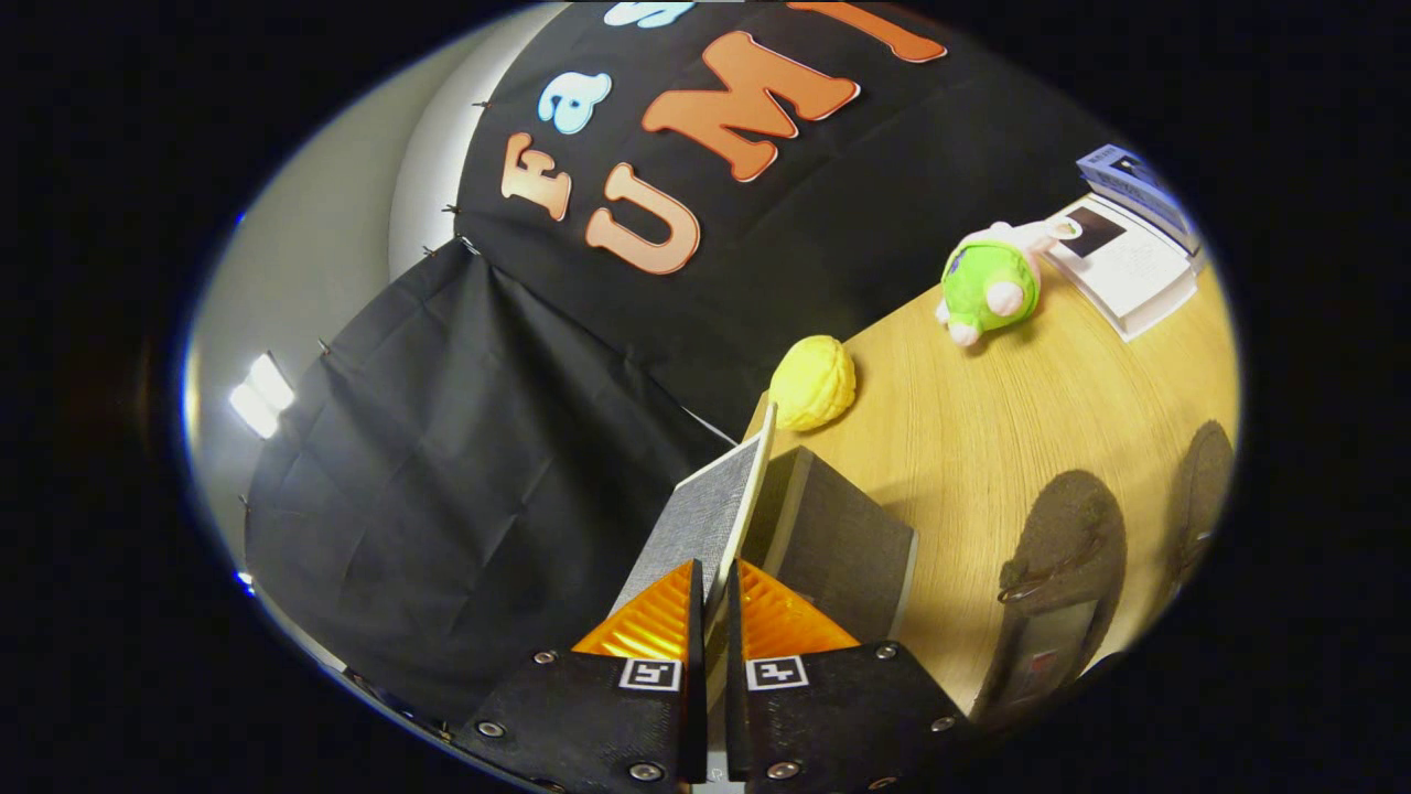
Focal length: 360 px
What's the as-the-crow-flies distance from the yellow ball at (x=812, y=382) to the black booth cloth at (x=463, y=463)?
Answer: approx. 94 cm
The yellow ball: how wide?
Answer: approx. 14 cm
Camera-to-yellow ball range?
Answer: approx. 52 cm
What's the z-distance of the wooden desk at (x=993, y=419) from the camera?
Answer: approx. 29 cm
